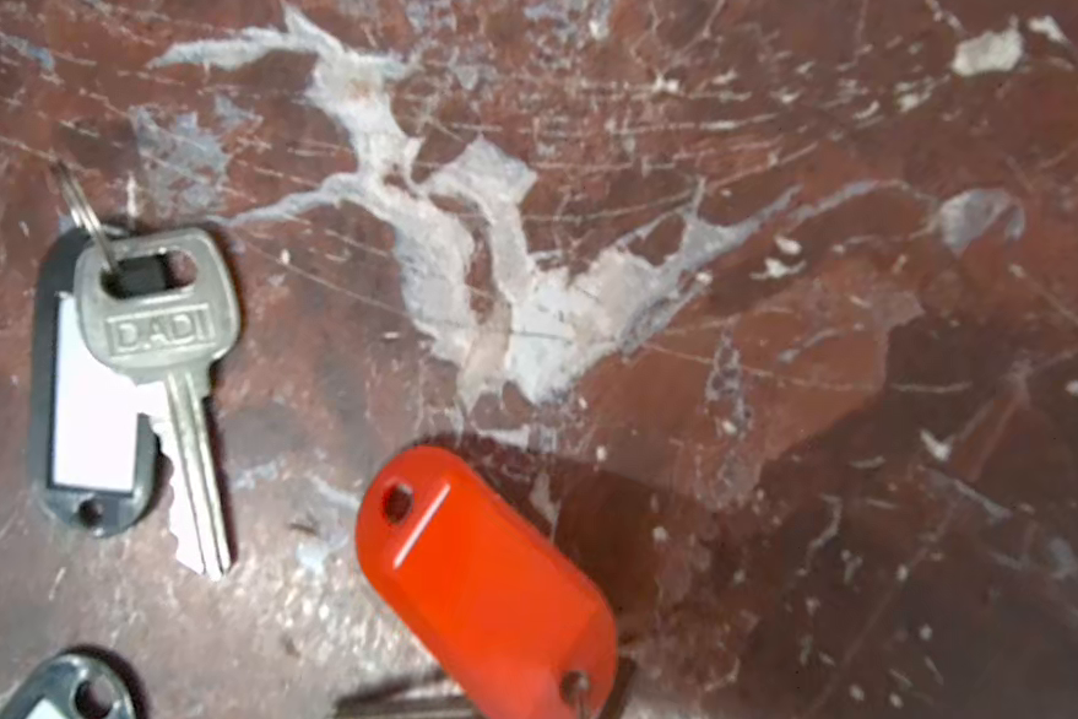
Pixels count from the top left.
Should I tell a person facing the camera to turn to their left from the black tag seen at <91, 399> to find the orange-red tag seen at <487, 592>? yes
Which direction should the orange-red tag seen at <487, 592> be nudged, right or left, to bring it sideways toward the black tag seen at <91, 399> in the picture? left
